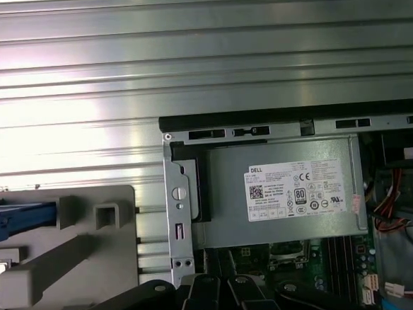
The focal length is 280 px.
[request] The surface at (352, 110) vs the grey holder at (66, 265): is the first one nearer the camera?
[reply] Yes.
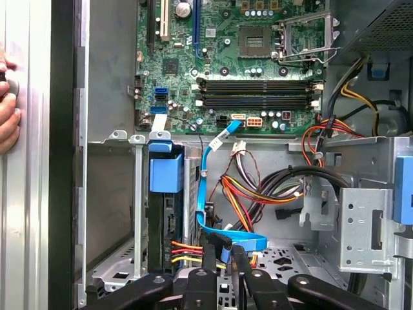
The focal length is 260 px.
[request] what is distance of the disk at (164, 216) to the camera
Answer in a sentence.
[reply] The disk at (164, 216) is at a depth of 8.0 inches.
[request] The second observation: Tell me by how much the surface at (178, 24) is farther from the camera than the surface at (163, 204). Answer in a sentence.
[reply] The camera's distance to the surface at (178, 24) is greater than its distance to the surface at (163, 204) by 5.2 inches.
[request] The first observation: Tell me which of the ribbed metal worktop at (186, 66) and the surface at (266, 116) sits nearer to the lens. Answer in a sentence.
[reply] The nearer to the camera, of the ribbed metal worktop at (186, 66) and the surface at (266, 116), is the surface at (266, 116).
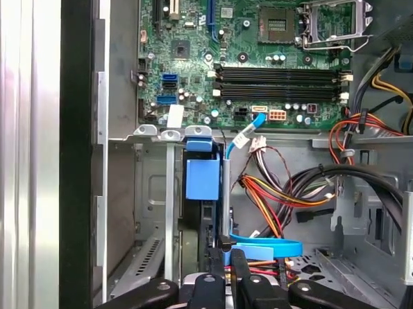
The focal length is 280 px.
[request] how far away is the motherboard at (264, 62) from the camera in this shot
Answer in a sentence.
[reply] The motherboard at (264, 62) sits 12.3 inches from the camera.
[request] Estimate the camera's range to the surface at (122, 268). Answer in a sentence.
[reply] The surface at (122, 268) has a depth from the camera of 9.5 inches.
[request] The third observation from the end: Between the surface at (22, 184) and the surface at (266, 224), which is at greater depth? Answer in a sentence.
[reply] Depth comparison of the surface at (22, 184) and the surface at (266, 224): the farther is the surface at (22, 184).
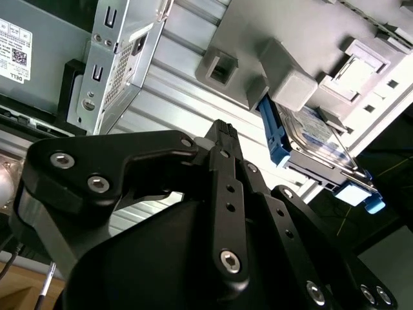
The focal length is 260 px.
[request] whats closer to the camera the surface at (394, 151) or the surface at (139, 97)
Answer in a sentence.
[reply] In this photo, of the surface at (394, 151) and the surface at (139, 97), the one closer to the camera is the surface at (139, 97).
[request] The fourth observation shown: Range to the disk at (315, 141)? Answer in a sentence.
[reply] Seen from the camera, the disk at (315, 141) lies at a depth of 10.1 inches.
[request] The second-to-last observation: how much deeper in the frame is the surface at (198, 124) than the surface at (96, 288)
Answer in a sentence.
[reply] The depth offset of the surface at (198, 124) relative to the surface at (96, 288) is 5.7 inches.
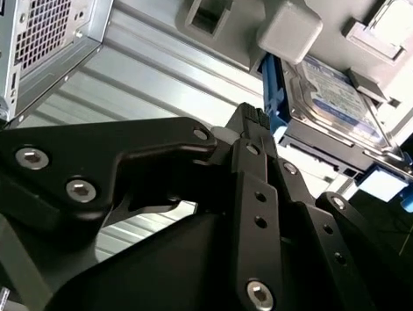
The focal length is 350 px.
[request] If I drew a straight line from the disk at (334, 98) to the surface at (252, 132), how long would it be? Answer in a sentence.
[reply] As the crow flies, the disk at (334, 98) to the surface at (252, 132) is 5.8 inches.
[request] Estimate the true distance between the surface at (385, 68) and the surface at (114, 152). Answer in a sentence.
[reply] distance from the surface at (385, 68) to the surface at (114, 152) is roughly 12.8 inches
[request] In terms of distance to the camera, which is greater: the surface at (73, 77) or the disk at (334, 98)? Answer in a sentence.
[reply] From the camera's viewpoint, the farther of the surface at (73, 77) and the disk at (334, 98) is the surface at (73, 77).
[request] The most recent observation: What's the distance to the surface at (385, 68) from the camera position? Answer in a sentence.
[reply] Relative to the camera, the surface at (385, 68) sits at a depth of 13.0 inches.
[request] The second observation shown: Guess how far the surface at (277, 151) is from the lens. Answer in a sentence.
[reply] The range from the camera to the surface at (277, 151) is 13.2 inches.
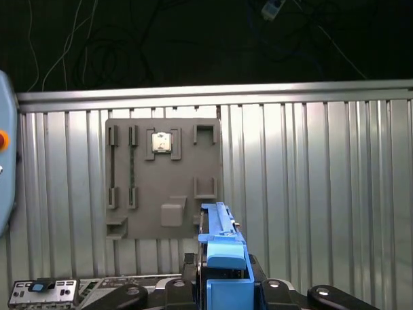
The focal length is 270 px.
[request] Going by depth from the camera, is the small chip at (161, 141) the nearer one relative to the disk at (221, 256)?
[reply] No.
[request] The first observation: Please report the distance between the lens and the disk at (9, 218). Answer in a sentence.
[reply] The distance between the lens and the disk at (9, 218) is 9.6 inches.
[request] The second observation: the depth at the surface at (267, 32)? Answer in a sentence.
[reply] The scene depth at the surface at (267, 32) is 12.6 inches.
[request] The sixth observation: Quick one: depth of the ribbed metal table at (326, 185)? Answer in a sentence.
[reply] The depth of the ribbed metal table at (326, 185) is 19.7 inches.
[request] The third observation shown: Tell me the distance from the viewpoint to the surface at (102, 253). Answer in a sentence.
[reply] Seen from the camera, the surface at (102, 253) lies at a depth of 6.7 inches.
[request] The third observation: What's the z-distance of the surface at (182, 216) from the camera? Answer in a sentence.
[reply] The picture puts the surface at (182, 216) at a depth of 7.2 inches.
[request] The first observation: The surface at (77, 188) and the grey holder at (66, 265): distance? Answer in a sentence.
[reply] The estimated distance from the grey holder at (66, 265) to the surface at (77, 188) is 4.0 inches.
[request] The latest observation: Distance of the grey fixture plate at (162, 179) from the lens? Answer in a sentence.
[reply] From the lens, the grey fixture plate at (162, 179) is about 19.0 inches away.
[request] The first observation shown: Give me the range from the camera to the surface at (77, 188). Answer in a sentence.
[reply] The range from the camera to the surface at (77, 188) is 14.3 inches.
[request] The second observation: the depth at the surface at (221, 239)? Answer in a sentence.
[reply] Seen from the camera, the surface at (221, 239) lies at a depth of 6.5 inches.
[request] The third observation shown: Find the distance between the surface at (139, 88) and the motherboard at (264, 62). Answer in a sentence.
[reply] The estimated distance from the motherboard at (264, 62) to the surface at (139, 88) is 5.7 inches.
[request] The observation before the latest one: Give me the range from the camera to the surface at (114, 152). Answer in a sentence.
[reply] The estimated depth of the surface at (114, 152) from the camera is 3.5 inches.
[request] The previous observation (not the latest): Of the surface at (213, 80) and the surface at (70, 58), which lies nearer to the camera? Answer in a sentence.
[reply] Out of the surface at (213, 80) and the surface at (70, 58), closest to the camera is the surface at (70, 58).
